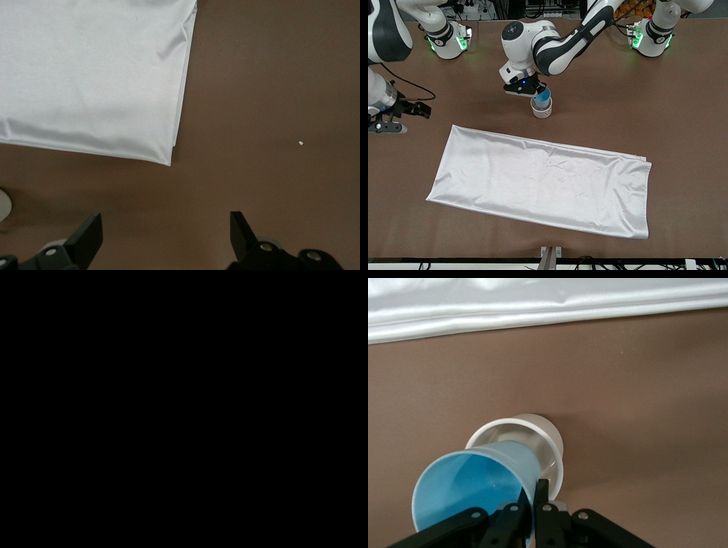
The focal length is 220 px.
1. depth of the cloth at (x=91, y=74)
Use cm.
44.0 cm
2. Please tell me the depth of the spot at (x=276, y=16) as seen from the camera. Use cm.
43.5 cm
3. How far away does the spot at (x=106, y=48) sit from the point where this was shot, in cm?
43.0 cm
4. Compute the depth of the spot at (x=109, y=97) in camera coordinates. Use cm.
45.2 cm
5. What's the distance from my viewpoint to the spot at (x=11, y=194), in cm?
49.7 cm
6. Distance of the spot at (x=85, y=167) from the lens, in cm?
49.1 cm
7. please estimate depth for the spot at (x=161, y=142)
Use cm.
47.3 cm
